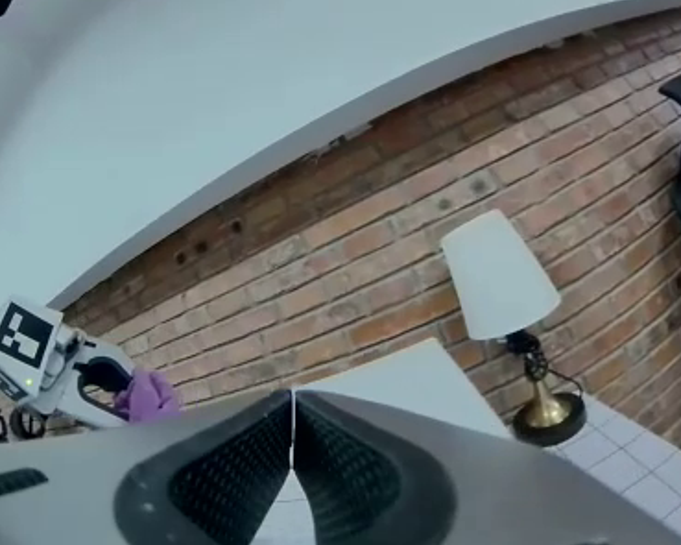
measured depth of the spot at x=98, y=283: 73.9 centimeters
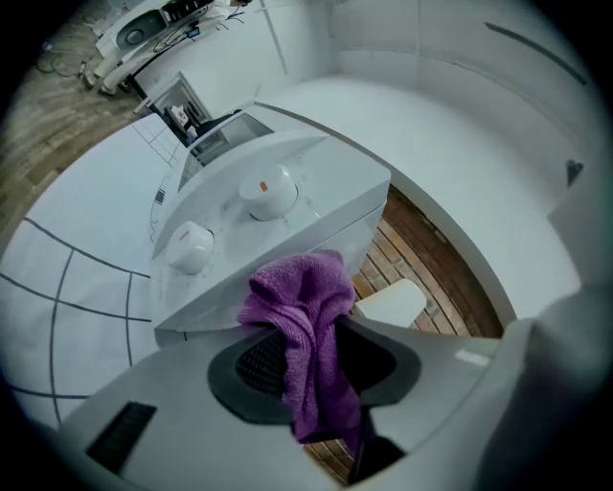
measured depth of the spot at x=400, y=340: 5.2 centimeters
